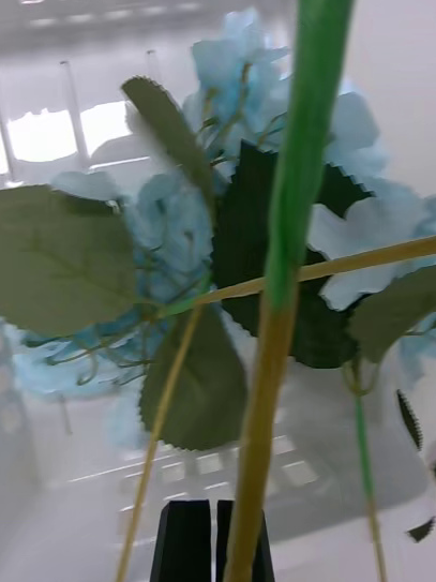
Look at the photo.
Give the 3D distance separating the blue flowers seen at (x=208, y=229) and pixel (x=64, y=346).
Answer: 11.1 centimetres
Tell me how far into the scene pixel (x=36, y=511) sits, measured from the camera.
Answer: Depth: 26.1 centimetres.
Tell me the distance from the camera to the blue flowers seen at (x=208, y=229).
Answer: The camera is 24.9 centimetres from the blue flowers seen at (x=208, y=229).
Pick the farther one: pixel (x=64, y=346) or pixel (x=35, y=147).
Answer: The farther one is pixel (x=35, y=147).
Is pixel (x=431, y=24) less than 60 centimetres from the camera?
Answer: Yes
